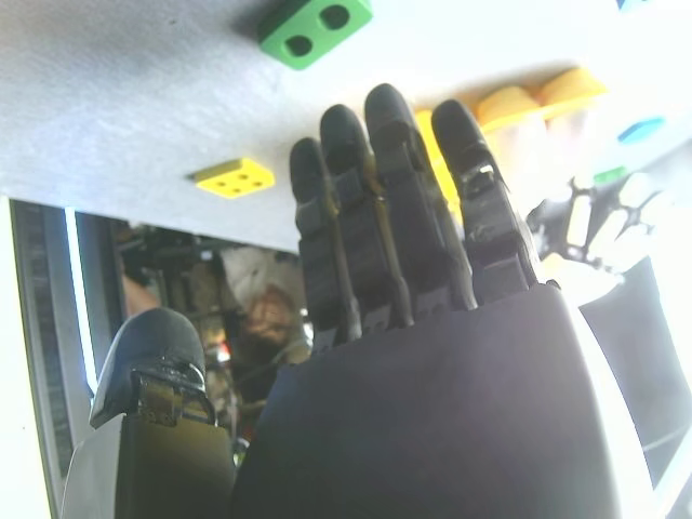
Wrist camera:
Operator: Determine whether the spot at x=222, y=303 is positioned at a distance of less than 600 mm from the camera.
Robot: No.
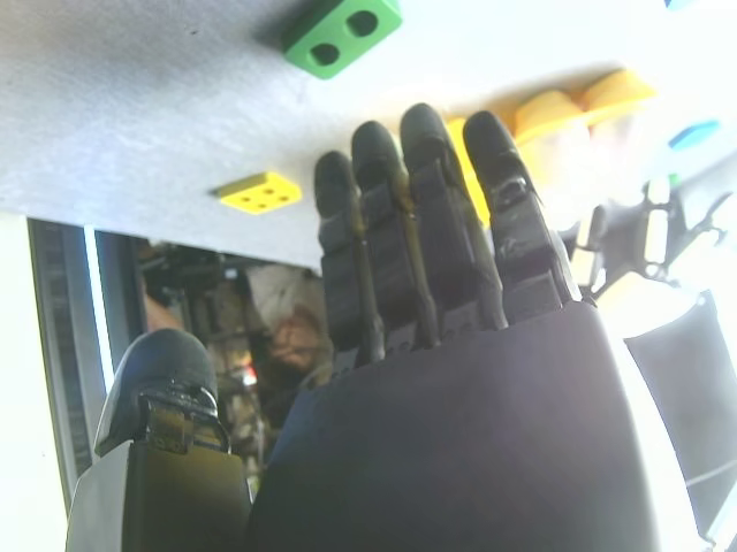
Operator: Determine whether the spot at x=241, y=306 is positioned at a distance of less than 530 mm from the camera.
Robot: No.
